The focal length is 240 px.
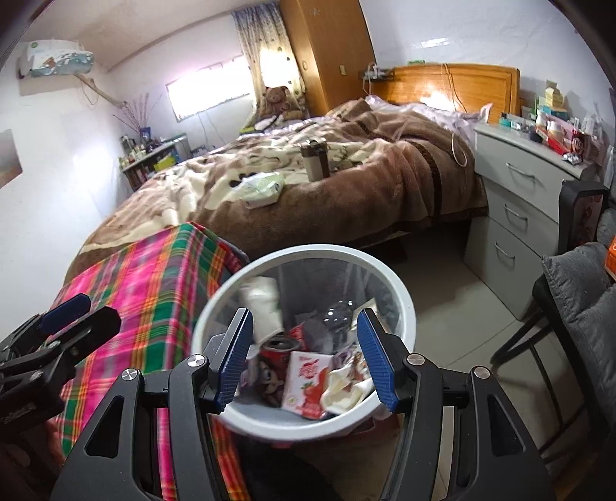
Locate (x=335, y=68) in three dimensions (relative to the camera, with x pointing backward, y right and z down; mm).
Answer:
(-1519, 282, -1565)

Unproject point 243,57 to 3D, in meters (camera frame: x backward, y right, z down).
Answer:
(-1.876, -0.643, -2.191)

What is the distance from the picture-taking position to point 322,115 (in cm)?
196.5

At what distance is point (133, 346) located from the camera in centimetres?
25.0

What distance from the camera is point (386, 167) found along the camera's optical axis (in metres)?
0.623

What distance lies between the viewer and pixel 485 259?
0.696 meters

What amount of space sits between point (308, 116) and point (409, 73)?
1405 mm

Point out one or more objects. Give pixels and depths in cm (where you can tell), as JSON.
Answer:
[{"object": "white round trash bin", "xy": [400, 293], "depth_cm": 22.6}, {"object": "red can", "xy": [273, 366], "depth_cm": 25.2}, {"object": "thermos", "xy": [316, 158], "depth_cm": 64.5}, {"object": "strawberry milk carton", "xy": [306, 384], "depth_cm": 22.5}, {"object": "grey chair", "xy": [578, 293]}, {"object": "tissue pack", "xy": [262, 187], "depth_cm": 62.4}]

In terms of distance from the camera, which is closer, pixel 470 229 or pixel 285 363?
pixel 285 363

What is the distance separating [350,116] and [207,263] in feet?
3.891

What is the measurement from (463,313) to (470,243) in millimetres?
278

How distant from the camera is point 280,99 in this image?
84.32 inches

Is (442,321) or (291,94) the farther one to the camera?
(291,94)

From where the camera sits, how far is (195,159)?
1374 mm

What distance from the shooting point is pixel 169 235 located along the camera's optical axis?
48.3cm

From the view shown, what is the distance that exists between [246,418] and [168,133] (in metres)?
2.980

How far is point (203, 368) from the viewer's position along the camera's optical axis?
0.072 meters

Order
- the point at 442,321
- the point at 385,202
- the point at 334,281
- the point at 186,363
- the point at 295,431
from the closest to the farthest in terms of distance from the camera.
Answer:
the point at 186,363
the point at 295,431
the point at 334,281
the point at 385,202
the point at 442,321
